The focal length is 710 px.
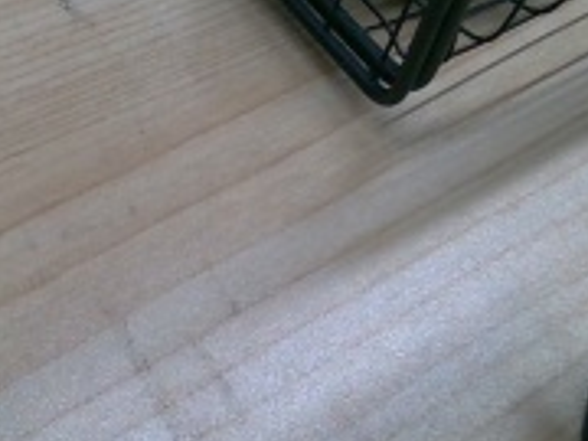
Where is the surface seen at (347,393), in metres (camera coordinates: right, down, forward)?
(0.007, 0.024, 0.100)

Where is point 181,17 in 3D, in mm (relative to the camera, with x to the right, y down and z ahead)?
(-21, -37, 133)

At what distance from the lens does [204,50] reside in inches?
5.11

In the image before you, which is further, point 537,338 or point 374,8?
point 374,8

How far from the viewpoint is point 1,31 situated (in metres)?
0.13

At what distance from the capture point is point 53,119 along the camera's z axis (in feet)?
0.38

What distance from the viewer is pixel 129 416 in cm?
9.3

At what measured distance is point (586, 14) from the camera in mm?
147

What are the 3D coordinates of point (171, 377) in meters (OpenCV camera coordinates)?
(-0.017, 0.022, 0.097)

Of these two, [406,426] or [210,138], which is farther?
[210,138]

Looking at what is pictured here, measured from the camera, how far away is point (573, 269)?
0.12m

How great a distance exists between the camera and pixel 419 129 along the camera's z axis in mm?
127

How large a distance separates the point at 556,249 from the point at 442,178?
20 millimetres

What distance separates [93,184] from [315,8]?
0.160 feet

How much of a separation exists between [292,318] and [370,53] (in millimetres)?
45

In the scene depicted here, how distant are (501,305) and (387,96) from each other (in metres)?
0.04

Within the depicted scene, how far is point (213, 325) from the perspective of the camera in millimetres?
102

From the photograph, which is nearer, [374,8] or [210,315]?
[210,315]

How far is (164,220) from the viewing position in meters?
0.11

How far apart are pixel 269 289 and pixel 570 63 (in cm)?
7.2
